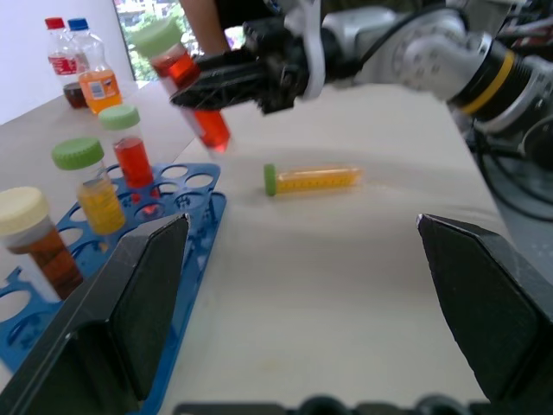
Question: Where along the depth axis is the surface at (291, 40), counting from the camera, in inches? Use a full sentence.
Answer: In this image, the depth of the surface at (291, 40) is roughly 10.4 inches.

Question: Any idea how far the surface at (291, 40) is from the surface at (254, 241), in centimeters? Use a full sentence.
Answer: The 3D distance between the surface at (291, 40) and the surface at (254, 241) comes to 18.2 centimeters.

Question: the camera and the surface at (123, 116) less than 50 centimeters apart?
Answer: yep

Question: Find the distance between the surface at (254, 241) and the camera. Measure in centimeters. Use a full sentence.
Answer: Seen from the camera, the surface at (254, 241) lies at a depth of 33.6 centimeters.

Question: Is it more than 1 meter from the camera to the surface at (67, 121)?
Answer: nope

